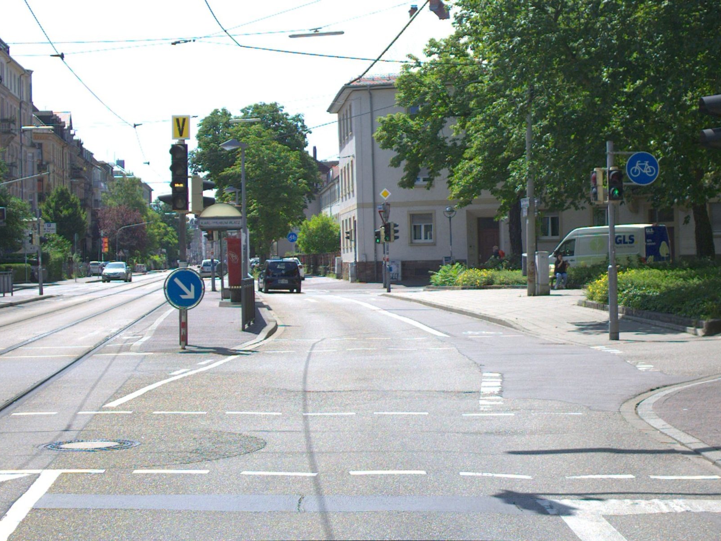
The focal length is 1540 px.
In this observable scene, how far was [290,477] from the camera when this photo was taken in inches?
423

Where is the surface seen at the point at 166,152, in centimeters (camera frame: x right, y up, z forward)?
(-319, 193, 2545)

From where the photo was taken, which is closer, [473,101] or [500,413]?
[500,413]

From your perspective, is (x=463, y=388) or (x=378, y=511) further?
(x=463, y=388)

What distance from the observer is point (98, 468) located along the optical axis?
11.1 metres

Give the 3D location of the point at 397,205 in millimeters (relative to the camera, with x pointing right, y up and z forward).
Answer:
(1631, 2825, 67551)

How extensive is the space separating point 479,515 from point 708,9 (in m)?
22.1

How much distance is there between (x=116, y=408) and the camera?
15.8m

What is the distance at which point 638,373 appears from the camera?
20774mm

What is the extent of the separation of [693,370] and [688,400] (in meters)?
4.04

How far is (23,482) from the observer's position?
10.4 meters

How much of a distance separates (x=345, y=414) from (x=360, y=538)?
7006 millimetres

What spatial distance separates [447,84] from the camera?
71.0 metres

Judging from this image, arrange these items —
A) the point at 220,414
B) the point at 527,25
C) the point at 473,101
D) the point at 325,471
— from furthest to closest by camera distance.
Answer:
the point at 473,101 > the point at 527,25 > the point at 220,414 > the point at 325,471

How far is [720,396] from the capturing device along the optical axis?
17324 mm

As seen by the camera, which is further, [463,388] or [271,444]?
[463,388]

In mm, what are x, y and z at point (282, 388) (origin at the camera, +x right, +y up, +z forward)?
(-934, -1413, 18550)

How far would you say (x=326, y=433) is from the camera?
1354cm

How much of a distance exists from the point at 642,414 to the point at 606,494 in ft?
18.3

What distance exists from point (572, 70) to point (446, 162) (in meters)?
38.8

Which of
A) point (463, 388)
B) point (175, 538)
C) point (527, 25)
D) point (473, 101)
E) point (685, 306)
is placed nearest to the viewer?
point (175, 538)

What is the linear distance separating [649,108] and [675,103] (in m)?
1.58

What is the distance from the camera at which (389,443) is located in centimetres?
1285
